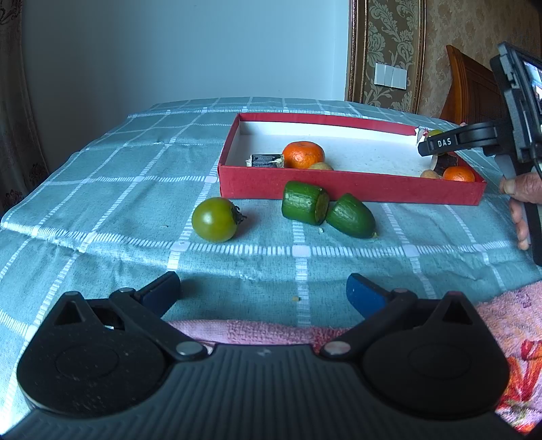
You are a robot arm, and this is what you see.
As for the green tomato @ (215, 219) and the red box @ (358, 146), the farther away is the red box.
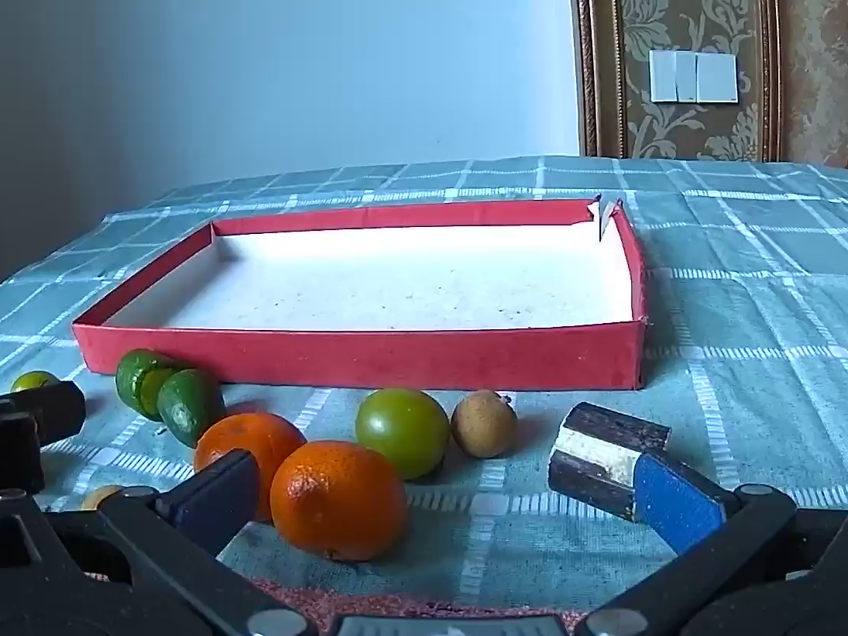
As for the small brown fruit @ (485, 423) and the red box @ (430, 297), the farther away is the red box.
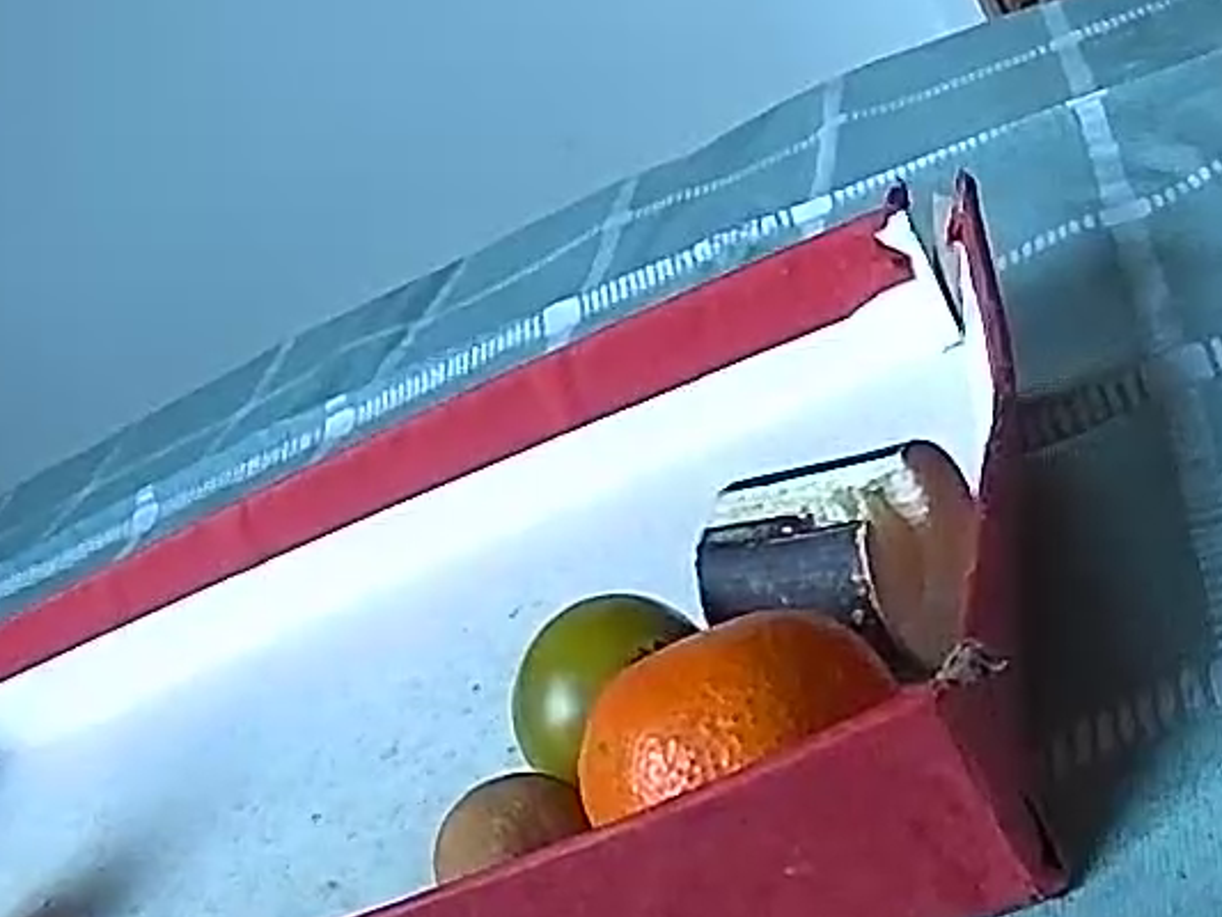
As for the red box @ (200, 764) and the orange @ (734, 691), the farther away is the red box.
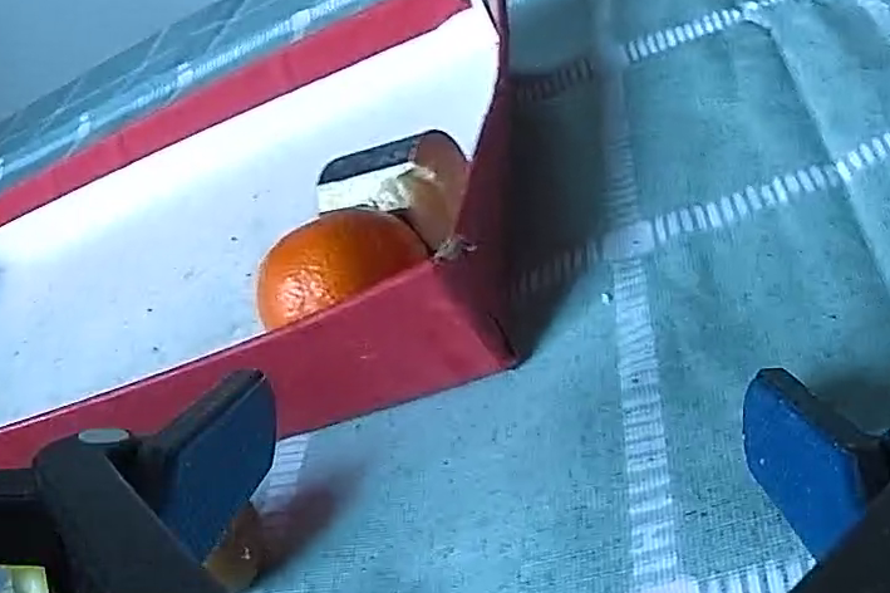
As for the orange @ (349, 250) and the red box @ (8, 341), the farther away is the red box.
